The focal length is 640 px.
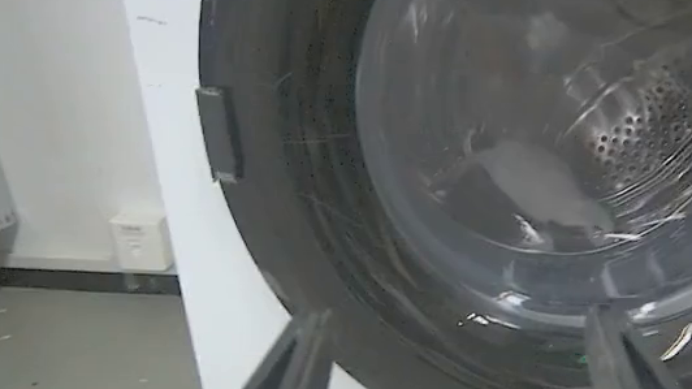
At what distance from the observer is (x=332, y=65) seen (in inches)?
17.63

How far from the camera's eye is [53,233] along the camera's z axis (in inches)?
50.40

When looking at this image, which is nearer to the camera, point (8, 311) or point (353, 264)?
point (353, 264)

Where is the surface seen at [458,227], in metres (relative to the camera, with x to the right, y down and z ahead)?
(0.089, 0.026, 0.502)

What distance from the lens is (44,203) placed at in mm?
1262

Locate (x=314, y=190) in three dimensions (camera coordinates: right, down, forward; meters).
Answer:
(-0.022, -0.001, 0.466)

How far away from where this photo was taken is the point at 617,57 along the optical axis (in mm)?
440

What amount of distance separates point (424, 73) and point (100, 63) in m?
0.804

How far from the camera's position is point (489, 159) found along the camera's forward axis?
488mm

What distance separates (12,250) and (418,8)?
112.3cm

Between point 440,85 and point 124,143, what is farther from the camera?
point 124,143

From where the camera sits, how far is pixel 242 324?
54.4 cm

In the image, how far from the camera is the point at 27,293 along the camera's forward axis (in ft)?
4.344

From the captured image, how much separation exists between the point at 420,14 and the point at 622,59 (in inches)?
5.70

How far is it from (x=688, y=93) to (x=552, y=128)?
101 mm

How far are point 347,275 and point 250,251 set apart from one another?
7.2 centimetres

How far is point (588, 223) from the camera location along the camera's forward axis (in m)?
0.485

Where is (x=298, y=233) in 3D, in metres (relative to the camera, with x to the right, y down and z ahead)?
(-0.033, 0.029, 0.471)

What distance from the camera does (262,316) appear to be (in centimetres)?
53.6

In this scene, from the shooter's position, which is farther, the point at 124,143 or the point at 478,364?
the point at 124,143

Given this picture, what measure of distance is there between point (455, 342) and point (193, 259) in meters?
0.218
